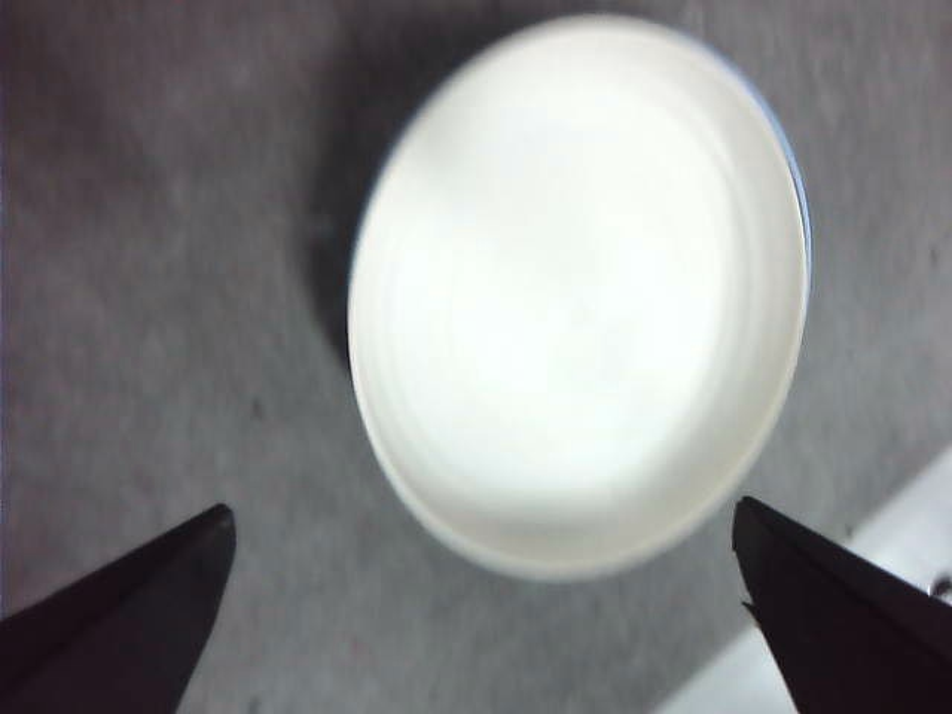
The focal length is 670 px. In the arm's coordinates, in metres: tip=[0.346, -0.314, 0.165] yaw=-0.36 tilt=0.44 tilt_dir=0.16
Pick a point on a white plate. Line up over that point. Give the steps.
White plate: at (580, 275)
Spot straight below the gripper: (365, 402)
Offset right in the picture ≈ 0.091 m
Offset up in the picture ≈ 0.041 m
Picture right, in the arm's axes = (cos(yaw), sin(yaw)) = (cos(-0.36), sin(-0.36)) = (0.936, -0.352)
Picture up, in the arm's axes = (-sin(yaw), cos(yaw)) = (0.352, 0.936)
Move = offset right * picture right + offset up * picture up = 0.091 * (0.936, -0.352) + 0.041 * (0.352, 0.936) = (0.100, 0.006) m
New position = tip + move = (0.346, -0.314) + (0.100, 0.006) = (0.446, -0.308) m
Distance to move = sqrt(0.100^2 + 0.006^2) = 0.100 m
Already lined up (within 0.02 m)? 0.100 >= 0.02, so no
